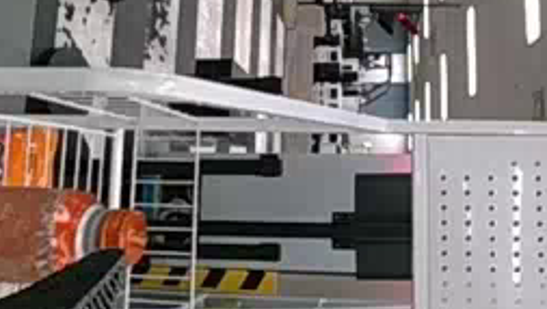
### How far from the camera would you say the spot at pixel x=264, y=65 is? Reply in plain English.
I'd estimate 547 cm.

### Who's closer to the camera, the spot at pixel x=195, y=96 or the spot at pixel x=491, y=299? Reply in plain English.
Closer: the spot at pixel x=195, y=96

### Depth reading at the spot at pixel x=11, y=163? Reply in plain English.
I'd estimate 56 cm.

### camera to the spot at pixel x=299, y=236 distance pls
Reply in plain English.
145 cm from the camera.

### depth check: the spot at pixel x=344, y=297 vs the spot at pixel x=14, y=61, which is farther
Reply in plain English.
That would be the spot at pixel x=344, y=297.

### Estimate the real-world distance between the spot at pixel x=344, y=297 and the spot at pixel x=14, y=61. Reply in plain English.
approx 164 cm

### What is the distance between the spot at pixel x=299, y=236 and the spot at pixel x=491, y=299, measured point to point? Reply in plain English.
Somewhere around 98 cm.

